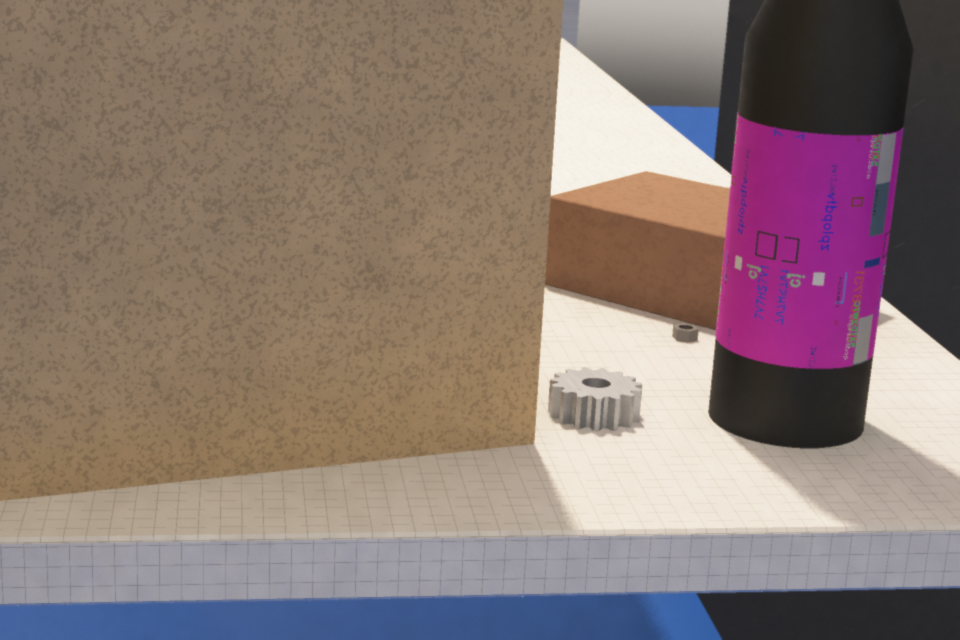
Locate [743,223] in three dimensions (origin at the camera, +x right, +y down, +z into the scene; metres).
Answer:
(0.122, -0.045, 0.770)

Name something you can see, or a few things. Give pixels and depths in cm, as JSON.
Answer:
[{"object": "gear", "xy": [595, 399], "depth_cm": 78.6}]

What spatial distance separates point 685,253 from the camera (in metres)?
0.951

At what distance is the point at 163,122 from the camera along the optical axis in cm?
66.0

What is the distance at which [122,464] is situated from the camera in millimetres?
697

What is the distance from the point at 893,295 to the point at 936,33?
247 millimetres

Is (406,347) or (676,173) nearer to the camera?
(406,347)

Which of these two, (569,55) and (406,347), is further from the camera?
(569,55)

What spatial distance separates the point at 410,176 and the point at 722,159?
143.4 centimetres

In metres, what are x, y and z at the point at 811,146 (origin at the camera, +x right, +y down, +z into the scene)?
(0.148, -0.077, 0.740)

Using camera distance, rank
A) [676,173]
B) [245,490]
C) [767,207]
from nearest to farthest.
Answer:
[245,490] < [767,207] < [676,173]

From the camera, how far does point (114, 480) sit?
27.47 inches

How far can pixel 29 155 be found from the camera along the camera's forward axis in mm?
644

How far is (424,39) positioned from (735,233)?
0.184 metres

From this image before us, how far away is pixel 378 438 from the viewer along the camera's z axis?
2.425 ft

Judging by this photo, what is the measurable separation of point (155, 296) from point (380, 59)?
13.4cm

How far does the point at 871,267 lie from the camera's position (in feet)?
2.512

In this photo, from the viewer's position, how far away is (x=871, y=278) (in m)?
0.768
